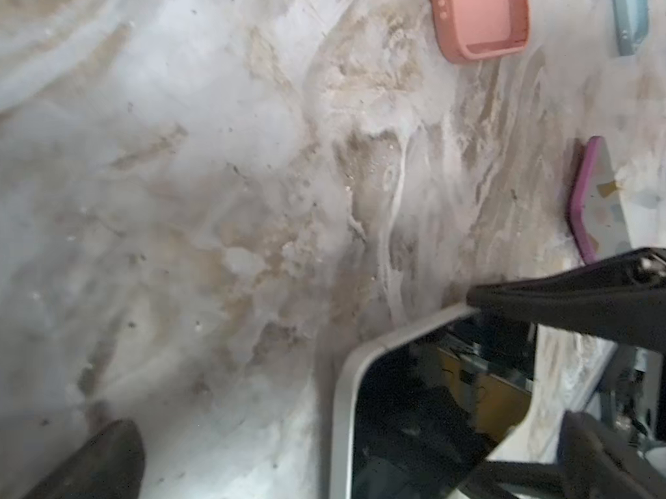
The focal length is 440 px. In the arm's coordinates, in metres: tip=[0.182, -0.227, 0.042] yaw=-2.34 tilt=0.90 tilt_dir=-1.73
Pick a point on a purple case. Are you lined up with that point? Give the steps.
Purple case: pixel (585, 197)
Spot straight below the gripper: (246, 396)
Offset right in the image: about 0.249 m
Offset up in the image: about 0.049 m
Image right, in the arm's axes = (cos(yaw), sin(yaw)) = (cos(-2.34), sin(-2.34)) = (-0.696, -0.718)
Image up, in the arm's axes = (-sin(yaw), cos(yaw)) = (0.718, -0.696)
Move = offset right * image right + offset up * image up = 0.249 * (-0.696, -0.718) + 0.049 * (0.718, -0.696) = (-0.138, -0.213) m
Target = tip + move = (0.182, -0.227) + (-0.138, -0.213) = (0.044, -0.440) m
Length of the move = sqrt((-0.138)^2 + (-0.213)^2) = 0.254 m
Lined up (within 0.02 m)? 0.254 >= 0.02, so no
